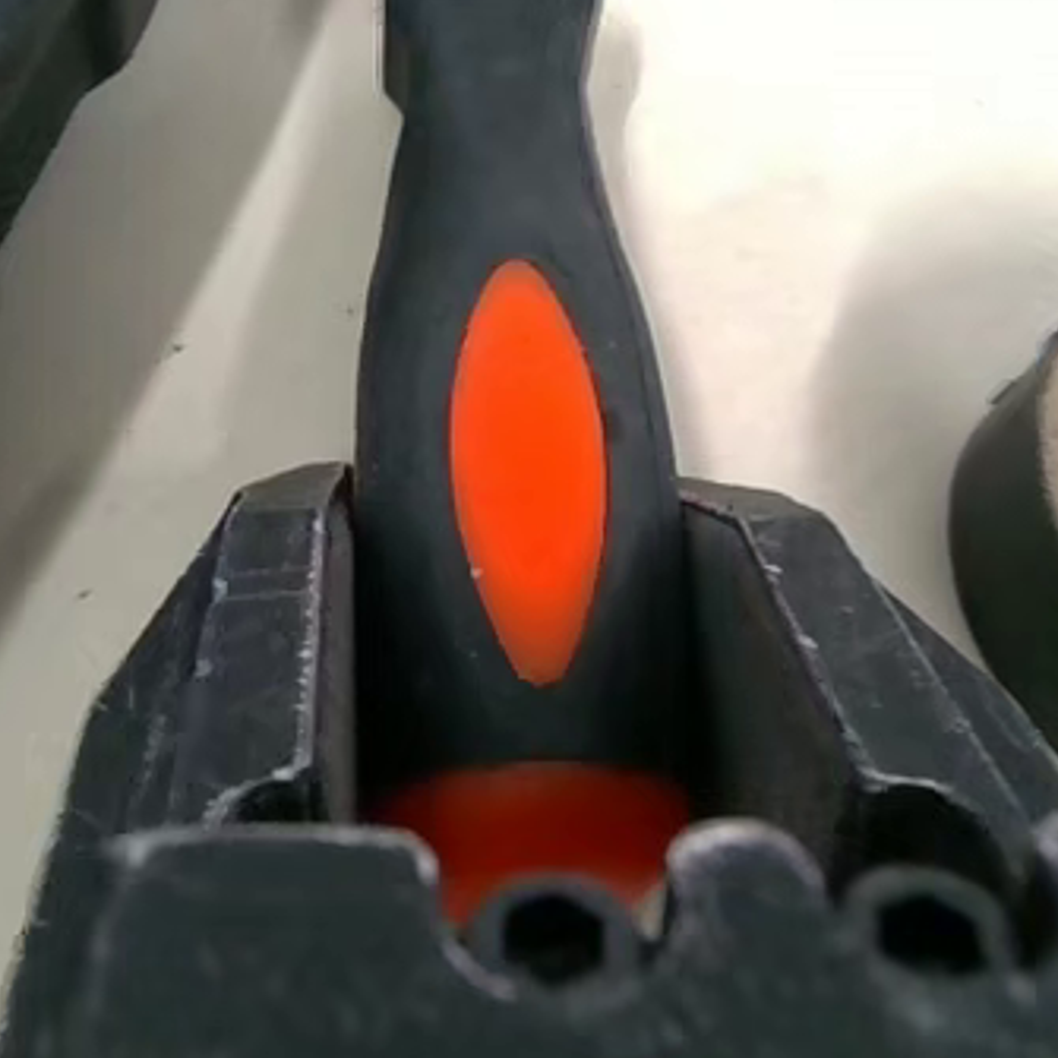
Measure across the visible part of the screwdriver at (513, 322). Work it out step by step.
Physical size ≈ 2.4 cm
Edge pixels: (367, 325), (644, 320)
Size in the image = √((644 − 367)² + (325 − 320)²) = 277 px
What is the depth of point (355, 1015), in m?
0.053
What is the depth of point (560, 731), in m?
0.085
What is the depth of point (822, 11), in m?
0.139
